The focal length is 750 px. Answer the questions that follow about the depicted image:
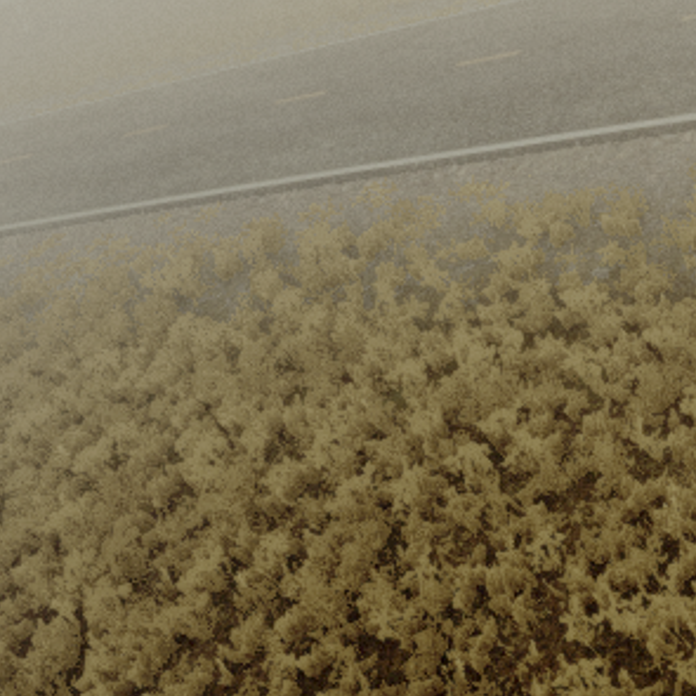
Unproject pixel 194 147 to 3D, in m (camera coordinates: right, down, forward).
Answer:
(-3.64, -4.94, 18.57)

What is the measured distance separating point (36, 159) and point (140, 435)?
14.3 m

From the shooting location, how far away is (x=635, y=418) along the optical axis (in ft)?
26.1

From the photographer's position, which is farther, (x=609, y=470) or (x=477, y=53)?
(x=477, y=53)

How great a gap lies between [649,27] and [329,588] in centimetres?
1193

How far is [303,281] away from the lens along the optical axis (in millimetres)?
12453

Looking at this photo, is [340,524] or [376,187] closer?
[340,524]

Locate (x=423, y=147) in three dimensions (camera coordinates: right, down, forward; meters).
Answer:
(1.44, -3.86, 14.04)

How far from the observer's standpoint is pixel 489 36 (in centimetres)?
1645

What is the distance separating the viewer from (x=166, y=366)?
41.3ft

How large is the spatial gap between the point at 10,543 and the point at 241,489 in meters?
3.32

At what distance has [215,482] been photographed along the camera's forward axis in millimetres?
10147

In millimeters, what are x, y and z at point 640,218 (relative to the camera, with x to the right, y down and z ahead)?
(4195, -1847, 10204)

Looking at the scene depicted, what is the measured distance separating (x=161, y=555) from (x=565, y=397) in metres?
5.04

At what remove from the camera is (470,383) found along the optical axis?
9271mm

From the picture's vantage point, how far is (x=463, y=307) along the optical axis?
10.7 meters

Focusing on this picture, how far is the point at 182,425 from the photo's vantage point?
11491mm

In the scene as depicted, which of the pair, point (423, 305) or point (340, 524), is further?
point (423, 305)

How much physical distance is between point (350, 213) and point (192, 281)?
9.74 feet

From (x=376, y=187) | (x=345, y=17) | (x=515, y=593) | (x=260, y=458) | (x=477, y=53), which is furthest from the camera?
(x=345, y=17)

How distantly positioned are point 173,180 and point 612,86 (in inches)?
397

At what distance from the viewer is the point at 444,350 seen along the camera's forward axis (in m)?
10.1

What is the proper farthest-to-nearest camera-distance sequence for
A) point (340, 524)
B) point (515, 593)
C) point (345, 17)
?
1. point (345, 17)
2. point (340, 524)
3. point (515, 593)
